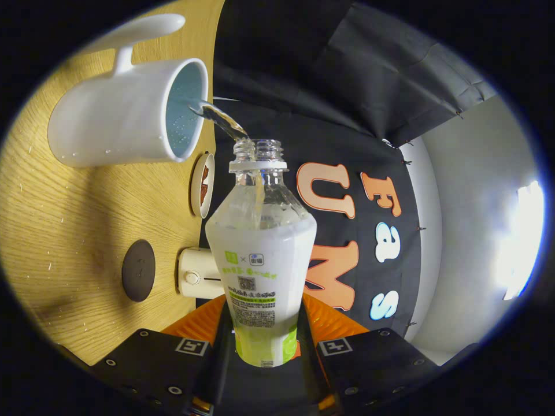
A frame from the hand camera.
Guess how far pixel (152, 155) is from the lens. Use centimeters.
7.7 cm
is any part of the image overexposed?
yes, the bright light over on the right side is blown out.
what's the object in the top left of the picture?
it's a white mug with a bluish inside, tipped on its side in the view.
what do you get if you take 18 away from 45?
you get 27.
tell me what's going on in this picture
a gripper is holding a plastic bottle while liquid pours between it and a white mug, with a wooden table and big letters on a dark backdrop behind.
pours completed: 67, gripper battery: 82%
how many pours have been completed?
67 pours have been completed.
